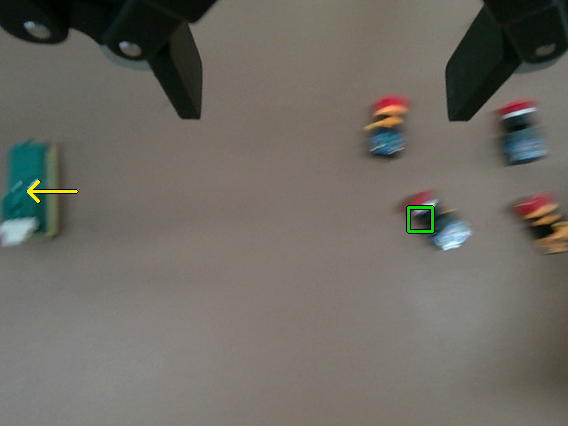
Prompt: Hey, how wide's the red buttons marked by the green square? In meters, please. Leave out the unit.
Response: 0.043

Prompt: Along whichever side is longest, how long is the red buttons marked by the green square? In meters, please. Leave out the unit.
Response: 0.086

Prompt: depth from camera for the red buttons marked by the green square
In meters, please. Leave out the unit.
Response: 0.534

